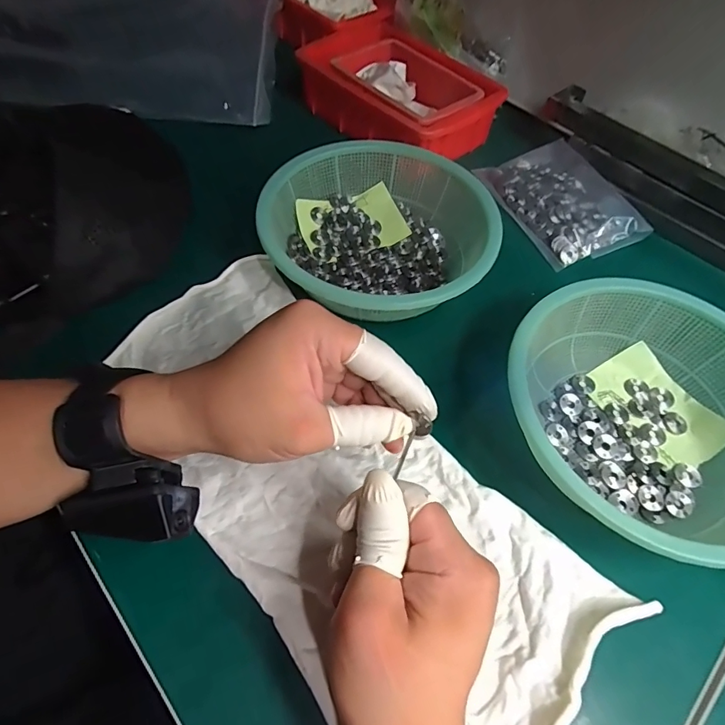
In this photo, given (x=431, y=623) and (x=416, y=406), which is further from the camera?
(x=416, y=406)

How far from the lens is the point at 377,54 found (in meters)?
0.508

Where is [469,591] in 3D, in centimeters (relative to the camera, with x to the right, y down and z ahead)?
(4.4, 9.5, 18.4)

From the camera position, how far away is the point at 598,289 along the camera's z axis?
318 mm

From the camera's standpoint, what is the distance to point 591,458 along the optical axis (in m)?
0.311

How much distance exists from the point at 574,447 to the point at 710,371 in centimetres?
11.8

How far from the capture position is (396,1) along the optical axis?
553 millimetres

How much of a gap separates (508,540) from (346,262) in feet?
0.822

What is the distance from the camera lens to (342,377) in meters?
0.260

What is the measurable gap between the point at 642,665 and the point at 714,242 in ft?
1.222

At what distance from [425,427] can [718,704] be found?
22.1cm

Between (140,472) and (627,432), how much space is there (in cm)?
32.4

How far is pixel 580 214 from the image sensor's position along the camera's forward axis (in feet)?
1.418

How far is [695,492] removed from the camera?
0.984 feet

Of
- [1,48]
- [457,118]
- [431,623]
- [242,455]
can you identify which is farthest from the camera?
[1,48]

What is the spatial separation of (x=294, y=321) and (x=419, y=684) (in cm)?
16.3

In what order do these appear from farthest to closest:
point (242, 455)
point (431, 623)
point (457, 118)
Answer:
point (457, 118)
point (242, 455)
point (431, 623)

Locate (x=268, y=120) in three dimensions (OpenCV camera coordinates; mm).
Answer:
(-104, -269, 494)

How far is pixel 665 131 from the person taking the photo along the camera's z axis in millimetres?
434

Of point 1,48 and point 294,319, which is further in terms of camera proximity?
point 1,48

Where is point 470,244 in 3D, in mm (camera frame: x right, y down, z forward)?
(93, -101, 380)

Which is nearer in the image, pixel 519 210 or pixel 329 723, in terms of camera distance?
pixel 329 723

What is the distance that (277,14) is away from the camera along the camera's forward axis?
0.534 metres
